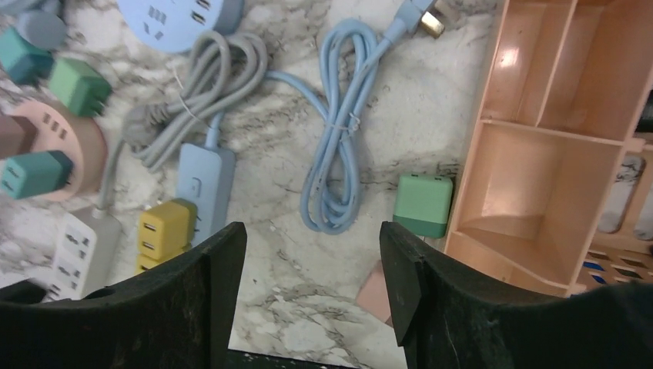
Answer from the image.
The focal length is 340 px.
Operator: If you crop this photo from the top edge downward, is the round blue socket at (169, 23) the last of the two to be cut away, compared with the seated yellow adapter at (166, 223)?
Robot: no
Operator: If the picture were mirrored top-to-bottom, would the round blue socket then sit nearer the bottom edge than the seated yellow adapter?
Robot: yes
